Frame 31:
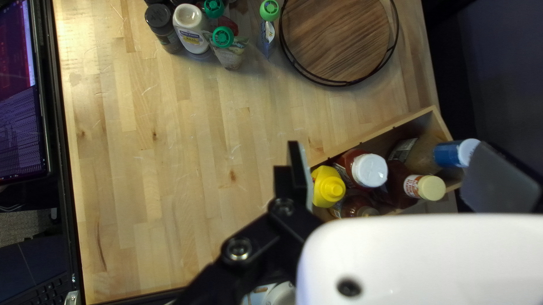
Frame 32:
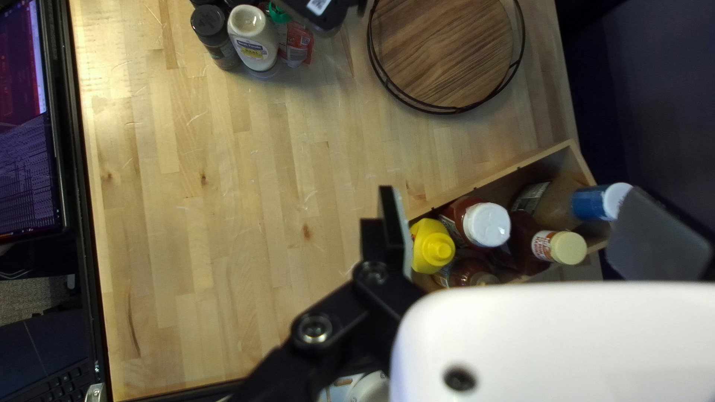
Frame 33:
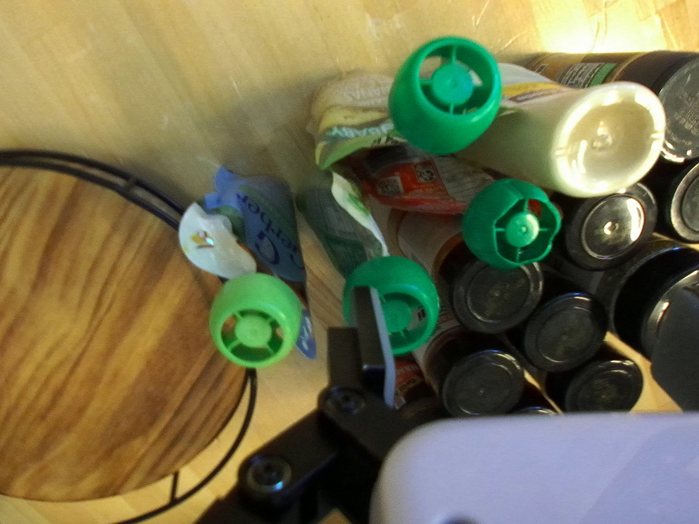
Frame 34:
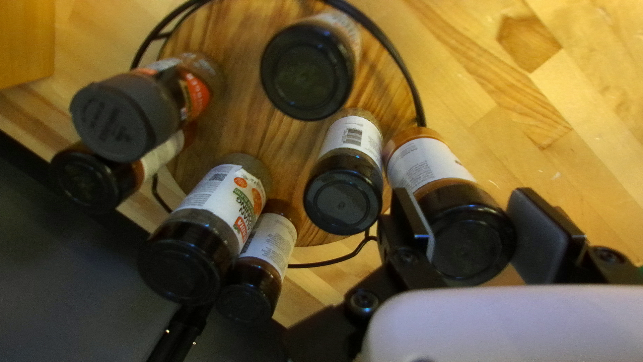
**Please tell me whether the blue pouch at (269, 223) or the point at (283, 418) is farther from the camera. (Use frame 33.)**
The point at (283, 418).

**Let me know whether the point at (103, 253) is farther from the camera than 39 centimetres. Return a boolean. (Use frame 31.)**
True

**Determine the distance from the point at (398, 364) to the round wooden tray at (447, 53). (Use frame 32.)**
59.8 centimetres.

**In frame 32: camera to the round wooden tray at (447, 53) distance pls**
60.4 centimetres.

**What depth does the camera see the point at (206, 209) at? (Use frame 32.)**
58.4 centimetres.

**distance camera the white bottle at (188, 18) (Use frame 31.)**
47.3 centimetres.

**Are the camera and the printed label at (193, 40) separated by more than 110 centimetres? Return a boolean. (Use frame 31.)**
False

